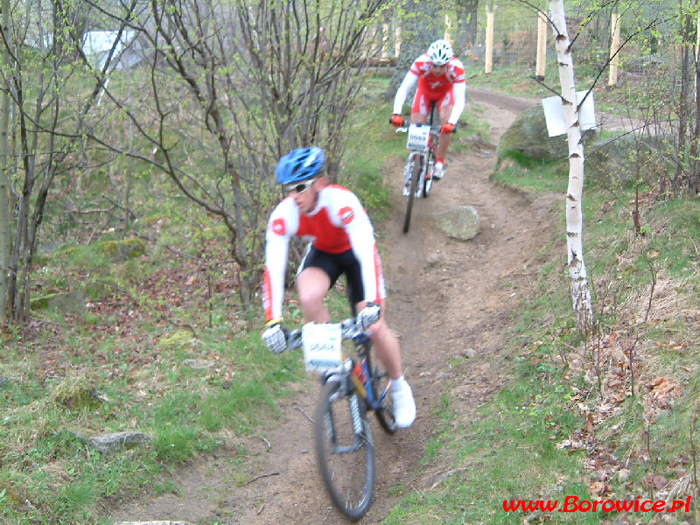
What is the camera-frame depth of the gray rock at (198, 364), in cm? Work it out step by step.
Opposite edges: (183, 362), (214, 363)
Real size parallel to the image plane ≈ 30.7 cm
Size in the image = sqrt((214 - 183)^2 + (363 - 362)^2) = 31 px
Focal length ≈ 640 px
Distance from the camera = focal length * real size / size in the image = 640 * 30.7 / 31 = 633.8 cm
